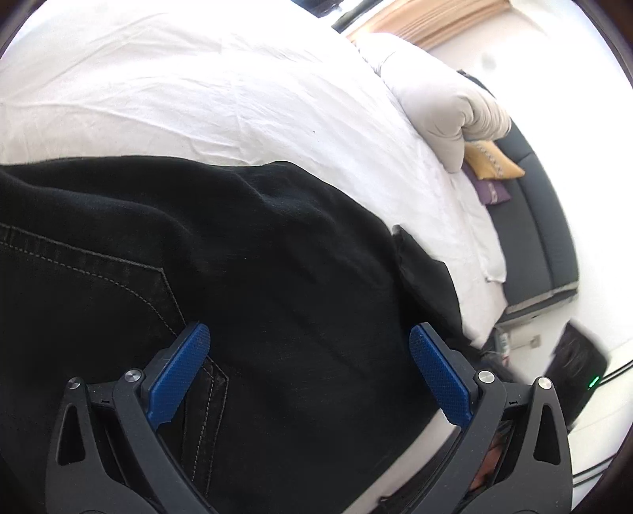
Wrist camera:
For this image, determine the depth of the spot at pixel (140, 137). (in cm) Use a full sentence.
Seen from the camera, the spot at pixel (140, 137) lies at a depth of 13.2 centimetres.
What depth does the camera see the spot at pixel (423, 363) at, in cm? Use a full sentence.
The z-distance from the camera to the spot at pixel (423, 363) is 9.7 centimetres.
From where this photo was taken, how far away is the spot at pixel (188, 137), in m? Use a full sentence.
The spot at pixel (188, 137) lies at roughly 0.162 metres from the camera.
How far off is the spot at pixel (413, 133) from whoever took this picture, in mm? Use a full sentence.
The distance from the camera to the spot at pixel (413, 133) is 863 millimetres.
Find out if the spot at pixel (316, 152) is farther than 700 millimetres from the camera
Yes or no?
no
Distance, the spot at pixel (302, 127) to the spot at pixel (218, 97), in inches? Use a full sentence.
The vector from the spot at pixel (302, 127) to the spot at pixel (218, 97) has a length of 4.7 inches.
